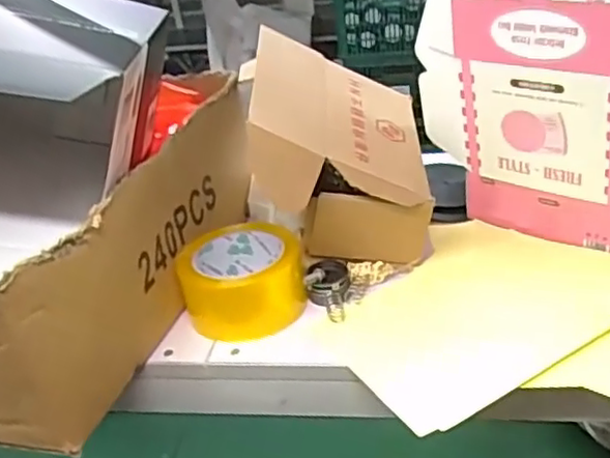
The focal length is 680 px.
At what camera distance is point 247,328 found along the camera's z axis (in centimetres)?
57.9

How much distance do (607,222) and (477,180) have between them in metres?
0.128

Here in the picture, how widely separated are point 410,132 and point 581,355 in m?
0.273

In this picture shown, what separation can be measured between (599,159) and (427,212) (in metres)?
0.150

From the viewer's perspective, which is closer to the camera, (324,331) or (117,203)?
(117,203)

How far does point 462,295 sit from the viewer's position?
2.220 feet

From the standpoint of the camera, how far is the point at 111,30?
52.7 centimetres

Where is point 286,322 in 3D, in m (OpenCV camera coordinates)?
(-0.016, 0.080, 0.578)

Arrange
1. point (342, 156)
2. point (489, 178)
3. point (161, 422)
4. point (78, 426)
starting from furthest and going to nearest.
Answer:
point (161, 422)
point (489, 178)
point (342, 156)
point (78, 426)

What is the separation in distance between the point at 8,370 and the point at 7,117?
279mm

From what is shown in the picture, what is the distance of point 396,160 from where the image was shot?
603mm

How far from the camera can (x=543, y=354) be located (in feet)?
1.624

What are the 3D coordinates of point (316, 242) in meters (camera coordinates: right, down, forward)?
(0.010, 0.012, 0.593)

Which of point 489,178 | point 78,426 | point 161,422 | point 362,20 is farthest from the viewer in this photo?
point 362,20

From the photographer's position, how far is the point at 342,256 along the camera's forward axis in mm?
602

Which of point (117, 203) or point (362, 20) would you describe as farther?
point (362, 20)

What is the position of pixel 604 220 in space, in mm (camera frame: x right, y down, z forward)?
(265, -8, 584)

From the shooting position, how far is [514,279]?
0.669 m

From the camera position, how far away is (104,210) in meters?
0.488

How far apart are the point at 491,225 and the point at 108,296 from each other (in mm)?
383

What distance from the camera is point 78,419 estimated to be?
49.4 centimetres

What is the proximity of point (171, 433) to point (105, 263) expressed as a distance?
0.649 meters

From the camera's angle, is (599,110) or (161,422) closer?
(599,110)
